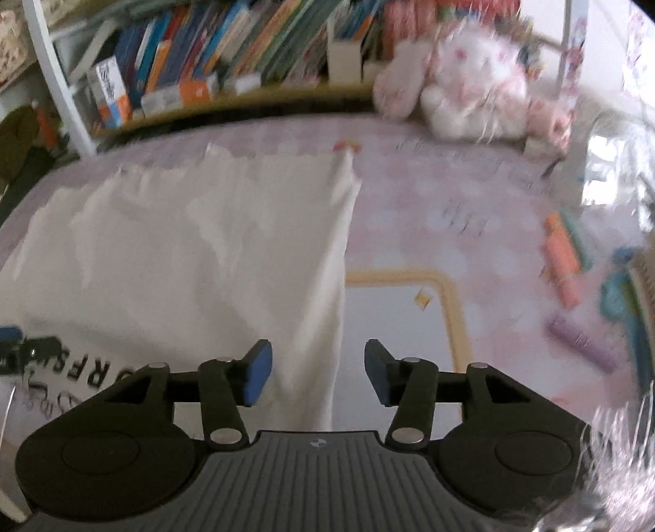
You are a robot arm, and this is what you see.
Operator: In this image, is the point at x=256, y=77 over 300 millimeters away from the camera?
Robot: yes
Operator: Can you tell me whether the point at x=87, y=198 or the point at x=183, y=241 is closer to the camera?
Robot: the point at x=183, y=241
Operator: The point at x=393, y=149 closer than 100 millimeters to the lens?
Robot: no
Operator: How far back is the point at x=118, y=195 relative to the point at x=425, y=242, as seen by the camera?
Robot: approx. 80 millimeters
